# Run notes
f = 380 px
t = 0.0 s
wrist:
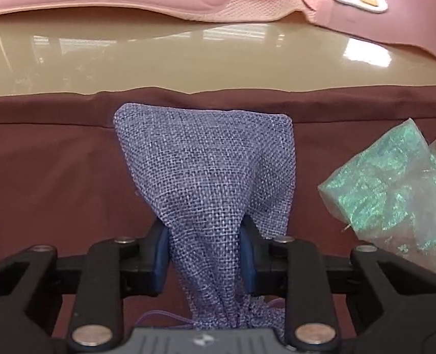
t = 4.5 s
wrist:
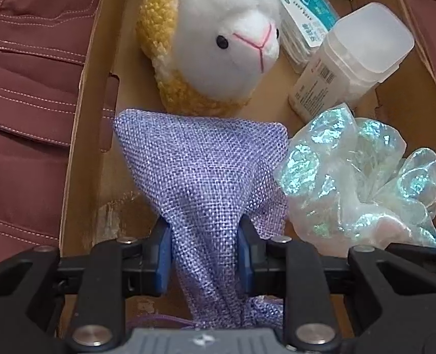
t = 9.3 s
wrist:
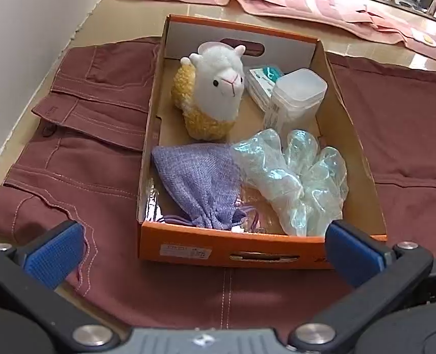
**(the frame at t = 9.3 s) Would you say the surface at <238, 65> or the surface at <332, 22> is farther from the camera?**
The surface at <332, 22>

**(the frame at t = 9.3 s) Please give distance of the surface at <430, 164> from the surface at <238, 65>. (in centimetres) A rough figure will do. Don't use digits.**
Thirty-two centimetres

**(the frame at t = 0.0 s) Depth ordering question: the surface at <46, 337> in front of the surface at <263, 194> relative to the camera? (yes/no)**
Yes

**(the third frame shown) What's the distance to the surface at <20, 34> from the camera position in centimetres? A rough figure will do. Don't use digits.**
Thirty-seven centimetres

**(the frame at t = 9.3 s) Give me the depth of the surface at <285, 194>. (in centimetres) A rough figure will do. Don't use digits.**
Thirty-six centimetres

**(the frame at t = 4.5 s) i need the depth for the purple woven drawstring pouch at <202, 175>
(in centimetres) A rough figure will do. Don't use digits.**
Fourteen centimetres

